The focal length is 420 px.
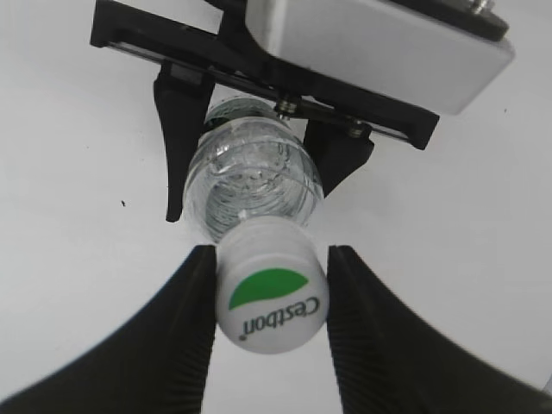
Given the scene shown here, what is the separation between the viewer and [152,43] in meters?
0.177

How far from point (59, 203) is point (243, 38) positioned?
0.173 m

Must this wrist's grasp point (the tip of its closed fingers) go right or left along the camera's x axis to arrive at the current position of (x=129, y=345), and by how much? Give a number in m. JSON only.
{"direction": "left", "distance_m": 0.025}

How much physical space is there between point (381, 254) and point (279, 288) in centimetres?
22.3

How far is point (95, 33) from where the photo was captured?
170 mm

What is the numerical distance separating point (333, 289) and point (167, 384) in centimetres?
5.1

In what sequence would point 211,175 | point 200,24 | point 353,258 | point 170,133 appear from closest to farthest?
1. point 353,258
2. point 211,175
3. point 170,133
4. point 200,24

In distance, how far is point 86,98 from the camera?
0.826 feet

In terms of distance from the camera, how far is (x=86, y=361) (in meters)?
0.069

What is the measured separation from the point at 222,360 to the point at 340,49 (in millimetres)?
265

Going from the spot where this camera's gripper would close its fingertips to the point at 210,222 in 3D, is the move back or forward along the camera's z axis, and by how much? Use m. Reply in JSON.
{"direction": "forward", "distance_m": 0.038}

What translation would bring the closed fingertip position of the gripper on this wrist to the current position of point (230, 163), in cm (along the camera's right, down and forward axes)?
(-1.6, -3.5, 3.2)

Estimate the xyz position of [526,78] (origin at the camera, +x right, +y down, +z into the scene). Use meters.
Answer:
(0.173, -0.078, 0.298)

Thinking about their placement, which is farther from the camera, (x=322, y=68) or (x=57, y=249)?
(x=57, y=249)

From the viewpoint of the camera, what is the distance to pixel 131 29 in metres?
0.173

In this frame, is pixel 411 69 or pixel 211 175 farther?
pixel 211 175

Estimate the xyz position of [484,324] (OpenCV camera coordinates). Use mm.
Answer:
(167, 108, 345)

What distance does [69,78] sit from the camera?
0.247 m

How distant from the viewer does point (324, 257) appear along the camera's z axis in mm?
305

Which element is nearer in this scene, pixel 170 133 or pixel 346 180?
pixel 170 133

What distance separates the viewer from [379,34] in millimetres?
107

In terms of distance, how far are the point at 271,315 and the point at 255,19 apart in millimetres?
76

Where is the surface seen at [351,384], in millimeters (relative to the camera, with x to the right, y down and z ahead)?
(16, 43, 95)

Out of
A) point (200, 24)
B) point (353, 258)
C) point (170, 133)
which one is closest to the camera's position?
point (353, 258)

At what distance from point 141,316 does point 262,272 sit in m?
0.031

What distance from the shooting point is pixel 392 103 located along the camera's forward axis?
19.2cm

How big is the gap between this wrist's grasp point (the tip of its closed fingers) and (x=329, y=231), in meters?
0.184
